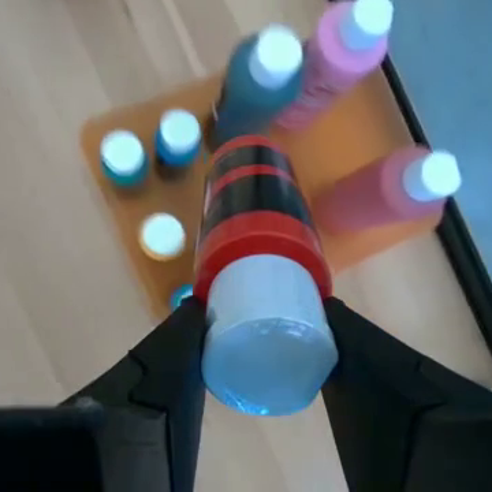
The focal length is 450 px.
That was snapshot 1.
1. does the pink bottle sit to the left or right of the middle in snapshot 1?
right
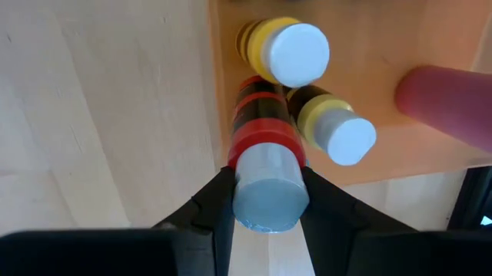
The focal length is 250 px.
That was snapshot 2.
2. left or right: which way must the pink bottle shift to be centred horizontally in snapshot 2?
left
